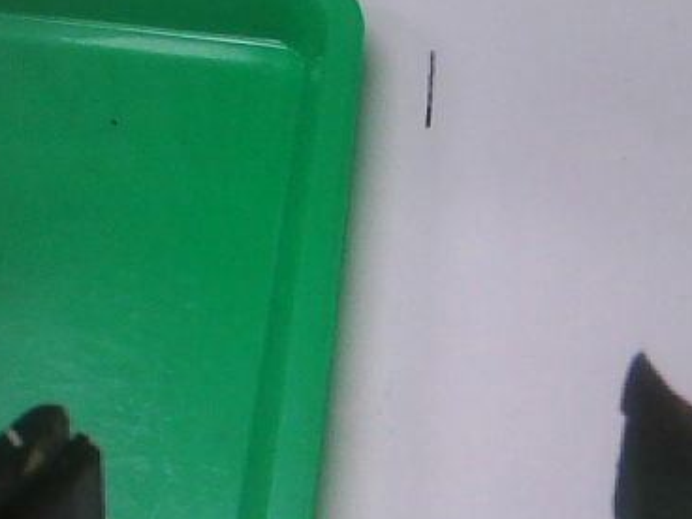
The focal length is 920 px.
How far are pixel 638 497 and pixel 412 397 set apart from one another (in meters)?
0.21

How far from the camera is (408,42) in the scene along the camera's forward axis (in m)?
0.39

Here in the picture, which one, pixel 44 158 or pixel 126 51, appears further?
pixel 126 51

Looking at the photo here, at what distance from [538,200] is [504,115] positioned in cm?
4.0

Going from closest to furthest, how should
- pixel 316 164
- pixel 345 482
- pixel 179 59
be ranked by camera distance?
pixel 345 482 < pixel 316 164 < pixel 179 59

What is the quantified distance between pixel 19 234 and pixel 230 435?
10.9 cm

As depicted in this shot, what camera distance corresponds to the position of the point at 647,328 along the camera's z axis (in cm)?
33.6

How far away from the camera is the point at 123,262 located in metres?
0.34

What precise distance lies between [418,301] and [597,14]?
16.0 cm

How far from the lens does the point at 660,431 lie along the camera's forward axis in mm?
100

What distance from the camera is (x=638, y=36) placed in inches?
15.52

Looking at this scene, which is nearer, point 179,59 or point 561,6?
point 179,59

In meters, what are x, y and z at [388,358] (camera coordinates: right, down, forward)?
(0.015, 0.034, 0.325)

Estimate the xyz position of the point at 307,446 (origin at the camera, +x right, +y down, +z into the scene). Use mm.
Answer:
(-12, 56, 282)

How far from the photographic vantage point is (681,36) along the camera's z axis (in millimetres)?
395

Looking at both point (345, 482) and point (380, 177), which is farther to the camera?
point (380, 177)

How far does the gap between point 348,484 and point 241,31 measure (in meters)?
0.19

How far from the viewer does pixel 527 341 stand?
13.05 inches

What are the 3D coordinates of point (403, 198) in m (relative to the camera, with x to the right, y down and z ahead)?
(0.022, -0.023, 0.353)

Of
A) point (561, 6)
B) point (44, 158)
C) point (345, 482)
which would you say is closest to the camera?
point (345, 482)

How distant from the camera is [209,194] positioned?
349 millimetres

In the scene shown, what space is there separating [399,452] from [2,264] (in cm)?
15.5

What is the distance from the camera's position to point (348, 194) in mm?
325
